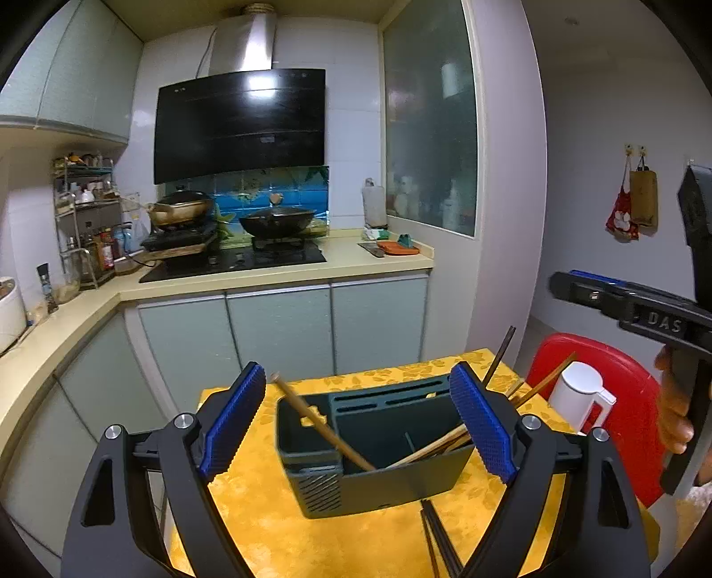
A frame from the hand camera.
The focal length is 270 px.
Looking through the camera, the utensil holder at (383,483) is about 24 centimeters away.
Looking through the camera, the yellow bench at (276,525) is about 24 centimeters away.
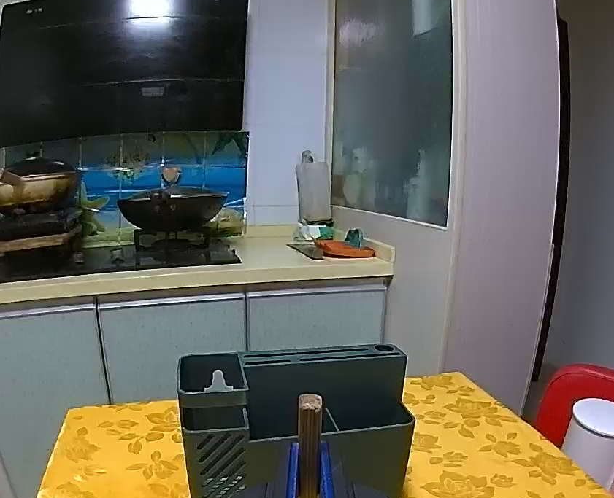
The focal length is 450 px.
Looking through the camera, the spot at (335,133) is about 163 centimeters away.
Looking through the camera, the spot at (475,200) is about 92 centimeters away.
